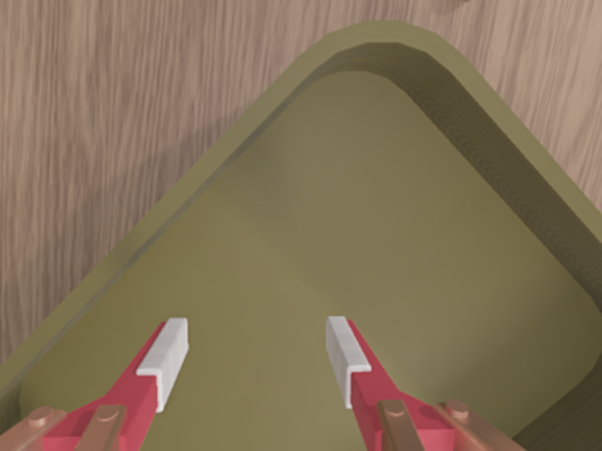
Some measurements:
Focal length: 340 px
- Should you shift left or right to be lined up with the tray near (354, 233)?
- Right, no doubt.
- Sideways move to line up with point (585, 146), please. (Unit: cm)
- Best guess: 15.6 cm to the right.
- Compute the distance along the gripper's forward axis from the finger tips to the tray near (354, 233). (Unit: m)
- About 0.036 m.
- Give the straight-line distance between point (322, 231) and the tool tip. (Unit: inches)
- 2.3 in, roughly.
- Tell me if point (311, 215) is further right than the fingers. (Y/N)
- Y
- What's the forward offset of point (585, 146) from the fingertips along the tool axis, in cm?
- Something like 3.5 cm.
